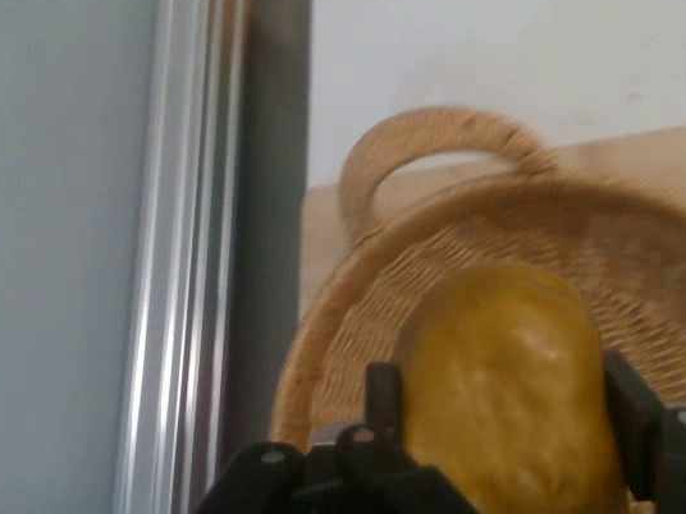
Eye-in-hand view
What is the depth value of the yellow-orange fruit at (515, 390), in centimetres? It's roughly 15.9 centimetres from the lens.
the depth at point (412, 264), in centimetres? Roughly 40.0 centimetres from the viewpoint.
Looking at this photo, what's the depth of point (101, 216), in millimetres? Maybe 494 millimetres.
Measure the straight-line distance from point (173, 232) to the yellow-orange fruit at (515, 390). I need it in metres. It's about 0.381 metres.
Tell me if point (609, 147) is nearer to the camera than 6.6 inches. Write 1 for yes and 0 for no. 0
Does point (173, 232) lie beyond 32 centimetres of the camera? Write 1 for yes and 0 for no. 1
